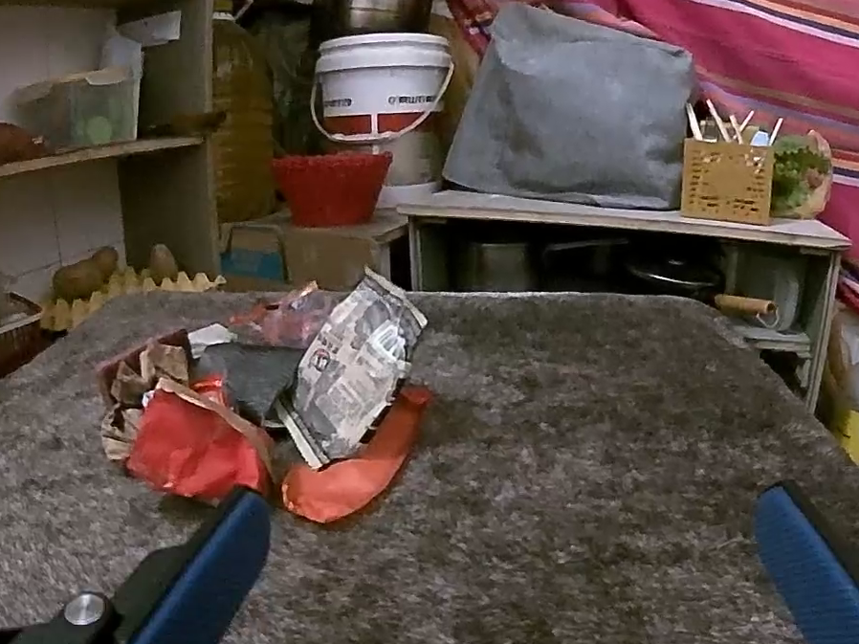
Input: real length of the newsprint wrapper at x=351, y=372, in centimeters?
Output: 12.3
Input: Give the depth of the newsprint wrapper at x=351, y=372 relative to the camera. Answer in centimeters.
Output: 36.3
